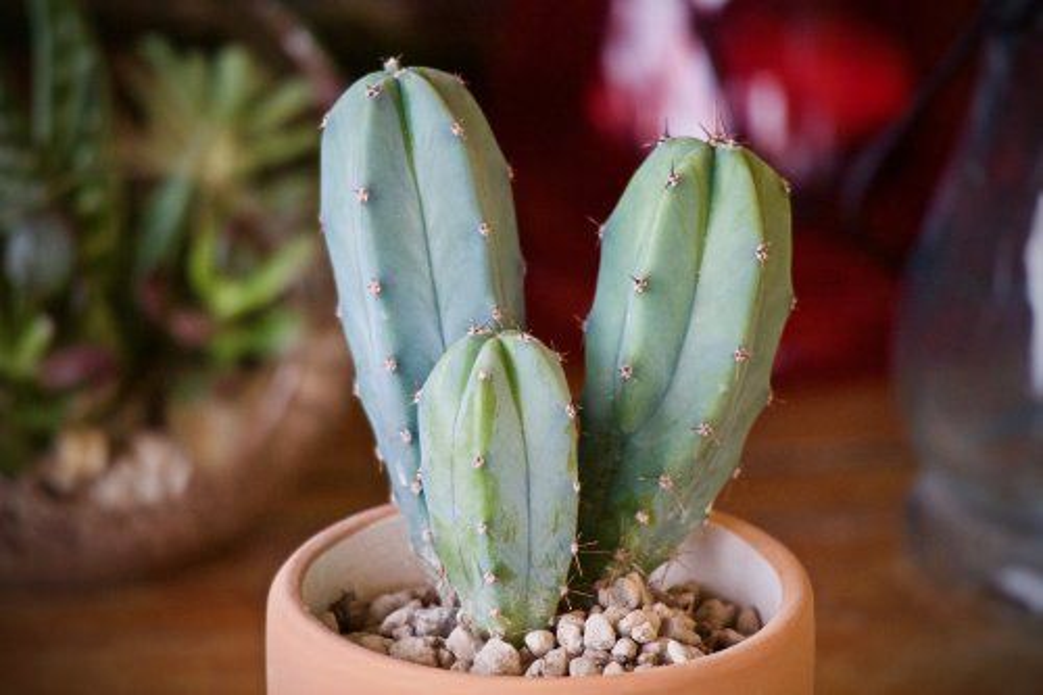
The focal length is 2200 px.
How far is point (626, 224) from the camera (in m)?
0.347
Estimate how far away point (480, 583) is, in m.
0.345
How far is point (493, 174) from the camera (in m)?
0.355
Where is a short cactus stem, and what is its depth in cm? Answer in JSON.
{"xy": [681, 341], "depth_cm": 34.5}
